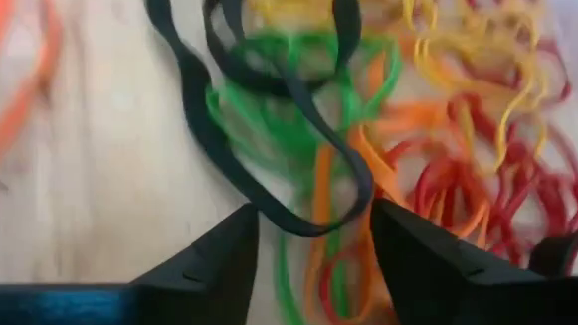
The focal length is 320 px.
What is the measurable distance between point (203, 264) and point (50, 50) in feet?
0.384

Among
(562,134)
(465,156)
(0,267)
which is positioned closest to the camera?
(0,267)

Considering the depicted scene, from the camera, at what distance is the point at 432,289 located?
7.0 cm

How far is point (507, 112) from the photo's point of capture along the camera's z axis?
6.11 inches

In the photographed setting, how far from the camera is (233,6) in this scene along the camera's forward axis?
0.140 meters

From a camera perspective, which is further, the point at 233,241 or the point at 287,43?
the point at 287,43

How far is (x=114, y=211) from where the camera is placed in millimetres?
111

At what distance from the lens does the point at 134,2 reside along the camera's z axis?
138mm

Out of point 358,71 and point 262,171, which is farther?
point 358,71

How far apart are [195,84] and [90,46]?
48 mm

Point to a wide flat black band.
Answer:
(266, 197)

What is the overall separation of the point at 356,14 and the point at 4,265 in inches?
6.40

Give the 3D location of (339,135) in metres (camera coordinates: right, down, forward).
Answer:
(0.019, -0.010, 0.124)

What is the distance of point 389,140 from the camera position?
0.129 m

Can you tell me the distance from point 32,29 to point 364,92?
13.7cm

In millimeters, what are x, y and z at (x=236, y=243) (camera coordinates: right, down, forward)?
(-12, 18, 73)

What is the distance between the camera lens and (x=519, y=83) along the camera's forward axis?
0.540 ft

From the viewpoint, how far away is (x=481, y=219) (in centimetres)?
12.4
